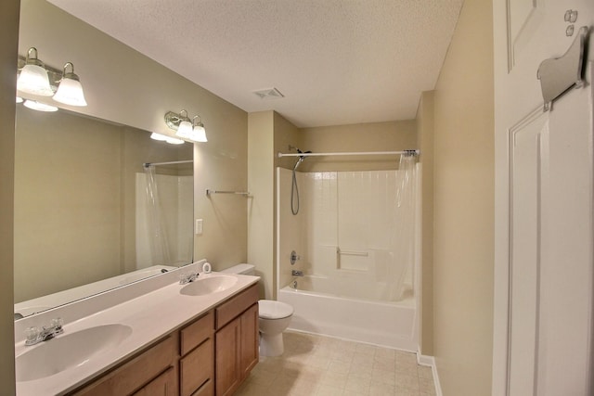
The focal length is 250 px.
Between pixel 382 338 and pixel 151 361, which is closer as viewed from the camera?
pixel 151 361

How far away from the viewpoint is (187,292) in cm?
191

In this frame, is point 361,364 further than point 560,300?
Yes

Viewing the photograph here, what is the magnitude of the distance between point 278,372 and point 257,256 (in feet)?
3.85

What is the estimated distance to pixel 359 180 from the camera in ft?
11.2

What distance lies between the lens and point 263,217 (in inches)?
115

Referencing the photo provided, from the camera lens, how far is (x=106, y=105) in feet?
5.09

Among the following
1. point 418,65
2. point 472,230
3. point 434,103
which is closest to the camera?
point 472,230

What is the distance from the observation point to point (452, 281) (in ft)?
5.02

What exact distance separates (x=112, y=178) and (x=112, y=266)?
22.3 inches

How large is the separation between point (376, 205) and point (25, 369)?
3238 mm

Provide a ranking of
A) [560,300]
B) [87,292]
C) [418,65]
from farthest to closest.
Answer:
[418,65] → [87,292] → [560,300]

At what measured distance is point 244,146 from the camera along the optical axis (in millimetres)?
2932

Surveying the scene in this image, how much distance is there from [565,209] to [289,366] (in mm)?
2436

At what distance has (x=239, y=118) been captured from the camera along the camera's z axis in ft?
9.33

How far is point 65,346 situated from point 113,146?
1.12 m

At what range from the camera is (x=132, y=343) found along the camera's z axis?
1.13 m

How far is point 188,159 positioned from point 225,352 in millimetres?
1553

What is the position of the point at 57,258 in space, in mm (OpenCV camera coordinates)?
(-1285, 323, 1330)

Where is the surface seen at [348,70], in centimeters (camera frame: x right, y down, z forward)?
(41, -102, 199)

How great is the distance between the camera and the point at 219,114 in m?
2.52

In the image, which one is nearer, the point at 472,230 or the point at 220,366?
the point at 472,230

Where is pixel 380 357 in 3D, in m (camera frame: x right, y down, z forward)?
(0.81, 1.54, 2.40)
